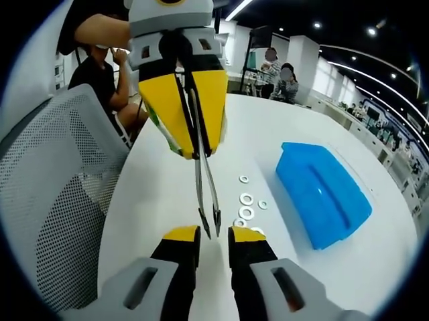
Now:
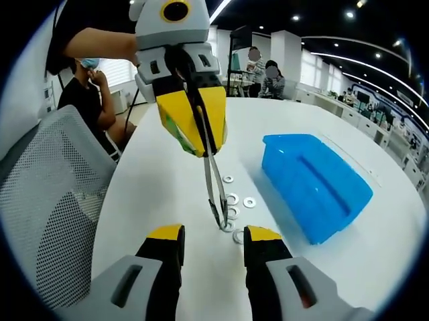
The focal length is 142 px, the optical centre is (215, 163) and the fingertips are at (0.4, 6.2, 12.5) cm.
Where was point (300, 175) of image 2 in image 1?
[310, 184]
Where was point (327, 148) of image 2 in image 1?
[336, 161]
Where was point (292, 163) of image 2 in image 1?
[304, 172]
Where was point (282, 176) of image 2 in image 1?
[294, 183]
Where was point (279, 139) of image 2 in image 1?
[295, 147]
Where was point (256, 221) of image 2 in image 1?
[267, 223]
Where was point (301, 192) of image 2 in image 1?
[309, 200]
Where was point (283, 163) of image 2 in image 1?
[296, 171]
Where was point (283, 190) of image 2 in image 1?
[295, 196]
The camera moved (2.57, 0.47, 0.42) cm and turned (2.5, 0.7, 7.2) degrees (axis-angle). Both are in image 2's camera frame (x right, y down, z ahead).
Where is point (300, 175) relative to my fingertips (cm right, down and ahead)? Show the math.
Same point in image 1: (310, 184)
Lens distortion: too large to triangulate
Depth by eye ≈ 13.6 cm
Right of the camera ≈ 9.4 cm
Down from the camera ≈ 1.4 cm
From the fingertips = (right, down, depth) - fingertips = (9.4, 1.4, 13.6) - (0.4, 6.2, 12.5) = (9.0, -4.8, 1.1) cm
Would the fingertips close on that exact spot? no
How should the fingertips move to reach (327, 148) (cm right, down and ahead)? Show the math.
Same point in image 1: (336, 161)
Lens distortion: too large to triangulate
Depth by eye ≈ 18.9 cm
Right of the camera ≈ 19.5 cm
Down from the camera ≈ -2.6 cm
From the fingertips = (right, down, depth) - fingertips = (19.5, -2.6, 18.9) - (0.4, 6.2, 12.5) = (19.1, -8.8, 6.4) cm
Would the fingertips close on that exact spot? no
